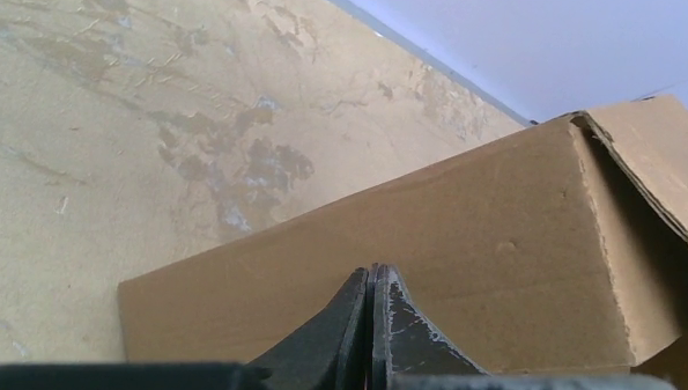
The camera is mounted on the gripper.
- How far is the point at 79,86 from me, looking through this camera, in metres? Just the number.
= 0.305
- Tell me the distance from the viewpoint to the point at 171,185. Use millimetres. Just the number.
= 327
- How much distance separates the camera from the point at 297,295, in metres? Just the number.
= 0.184
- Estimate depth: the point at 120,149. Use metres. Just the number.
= 0.312
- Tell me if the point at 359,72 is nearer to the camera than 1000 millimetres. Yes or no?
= yes
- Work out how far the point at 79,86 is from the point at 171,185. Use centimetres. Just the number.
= 7.6
